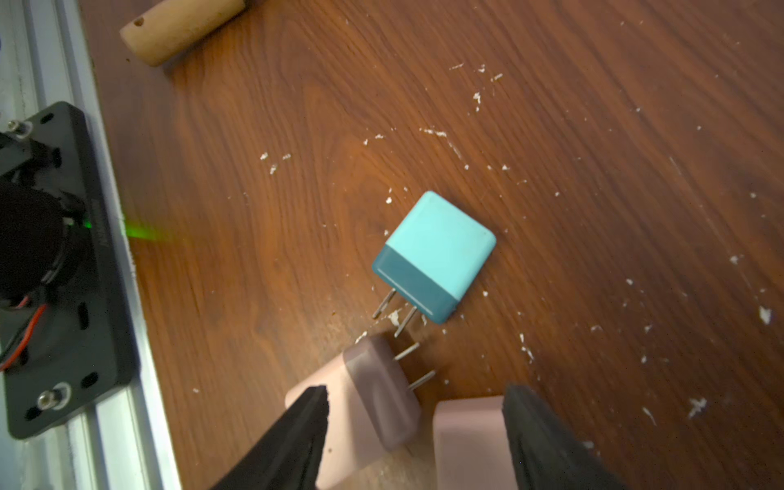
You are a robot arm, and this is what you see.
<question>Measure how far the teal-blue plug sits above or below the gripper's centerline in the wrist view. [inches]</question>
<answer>up: 1.3 inches</answer>
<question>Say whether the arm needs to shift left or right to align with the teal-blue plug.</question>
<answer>right</answer>
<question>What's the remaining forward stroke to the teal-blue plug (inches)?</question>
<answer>about 1.8 inches</answer>
